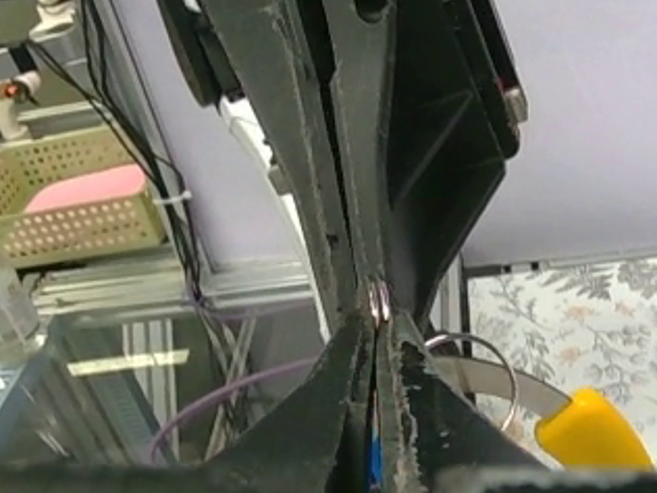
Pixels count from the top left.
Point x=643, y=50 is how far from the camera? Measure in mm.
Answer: Roughly 750 millimetres from the viewpoint.
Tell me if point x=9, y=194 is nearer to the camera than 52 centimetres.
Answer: Nope.
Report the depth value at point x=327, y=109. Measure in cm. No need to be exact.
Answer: Its depth is about 19 centimetres.
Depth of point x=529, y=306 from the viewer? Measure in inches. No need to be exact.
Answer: The depth is 31 inches.
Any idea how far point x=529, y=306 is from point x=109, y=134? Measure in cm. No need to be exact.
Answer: That's roughly 69 centimetres.
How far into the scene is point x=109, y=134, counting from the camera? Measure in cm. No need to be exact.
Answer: About 119 centimetres from the camera.
